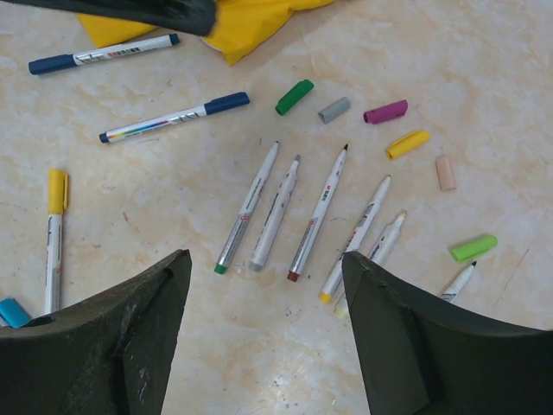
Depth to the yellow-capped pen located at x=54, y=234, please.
around 29.1 cm
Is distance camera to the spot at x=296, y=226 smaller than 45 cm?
yes
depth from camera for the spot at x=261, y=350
around 29.0 cm
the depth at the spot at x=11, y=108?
around 31.8 cm
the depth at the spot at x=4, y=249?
around 29.8 cm
